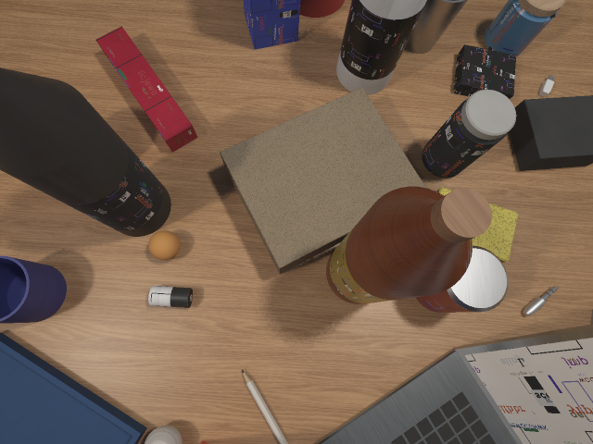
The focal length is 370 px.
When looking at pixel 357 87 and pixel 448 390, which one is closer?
pixel 448 390

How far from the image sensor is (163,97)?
20.75 inches

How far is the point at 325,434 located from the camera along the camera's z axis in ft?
1.526

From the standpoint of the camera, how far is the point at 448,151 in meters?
0.486

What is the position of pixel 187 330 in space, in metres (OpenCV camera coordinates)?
(-0.143, 0.143, 0.488)

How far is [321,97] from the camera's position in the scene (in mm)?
581

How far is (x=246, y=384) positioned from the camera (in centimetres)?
46.9

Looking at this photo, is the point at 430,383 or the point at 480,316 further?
the point at 480,316

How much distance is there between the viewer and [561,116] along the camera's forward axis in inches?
21.17

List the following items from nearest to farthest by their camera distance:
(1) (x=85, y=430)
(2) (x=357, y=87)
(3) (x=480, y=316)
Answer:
(1) (x=85, y=430) < (3) (x=480, y=316) < (2) (x=357, y=87)

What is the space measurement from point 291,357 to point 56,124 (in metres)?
0.369

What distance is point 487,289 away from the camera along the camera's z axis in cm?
40.8

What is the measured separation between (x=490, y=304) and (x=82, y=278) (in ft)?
1.665

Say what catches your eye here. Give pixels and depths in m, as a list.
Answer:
- box (317, 176): 0.478 m
- plug (538, 302): 0.505 m
- battery (170, 296): 0.472 m

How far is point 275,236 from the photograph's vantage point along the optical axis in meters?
0.456

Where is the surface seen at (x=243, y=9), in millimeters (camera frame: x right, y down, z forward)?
(-88, -353, 615)

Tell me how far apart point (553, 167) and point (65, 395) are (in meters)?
0.749

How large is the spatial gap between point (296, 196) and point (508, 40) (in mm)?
427
